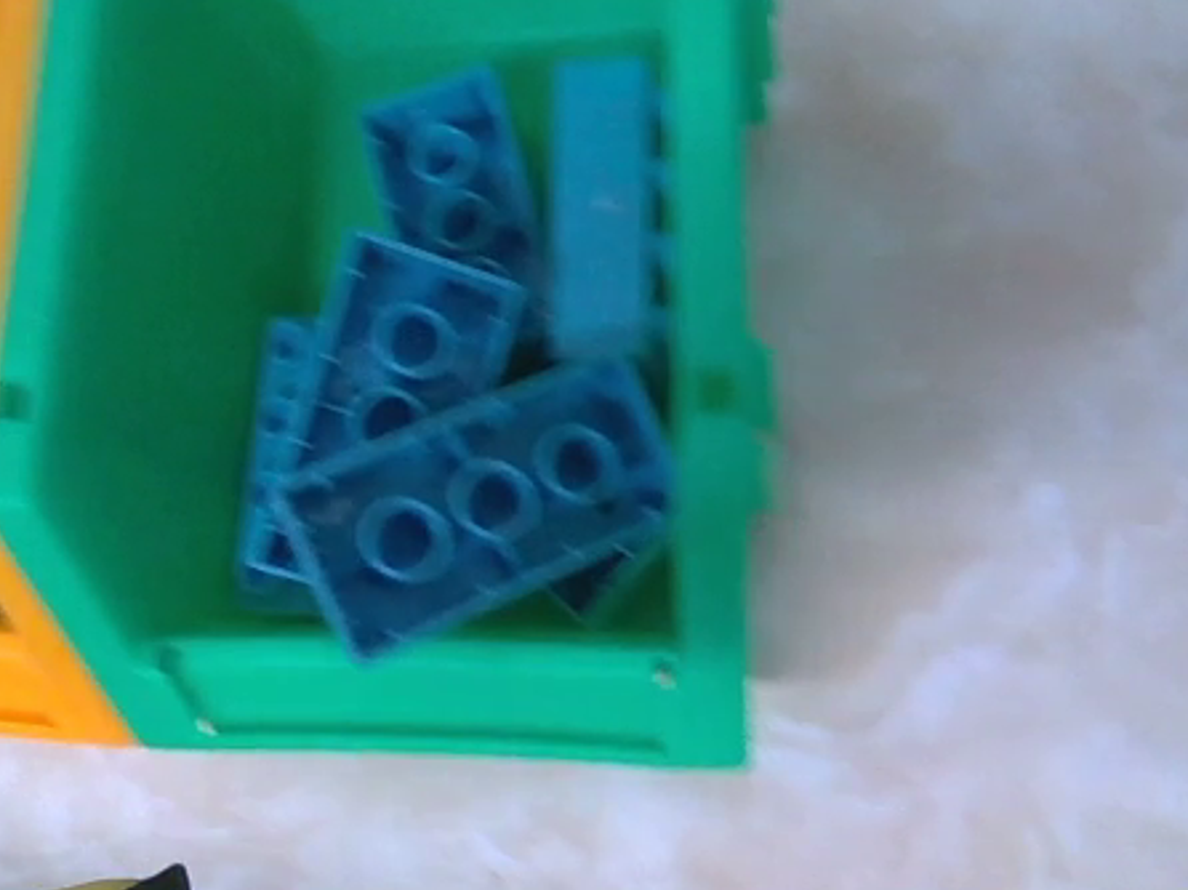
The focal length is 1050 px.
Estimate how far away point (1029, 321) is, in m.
0.224
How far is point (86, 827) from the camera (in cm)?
24.0
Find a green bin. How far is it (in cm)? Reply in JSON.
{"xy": [230, 19], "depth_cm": 21.2}
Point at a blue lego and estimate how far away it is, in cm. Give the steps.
Position in the image: (430, 526)
Edge pixels: (446, 414), (519, 594)
Span in pixels = √((519 - 446)² + (594 - 414)²) = 194 px
True span ≈ 3.2 cm
Distance = focal length · true span / span in pixels = 1050 · 3.2 / 194 = 17.3 cm
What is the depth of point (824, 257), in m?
0.233
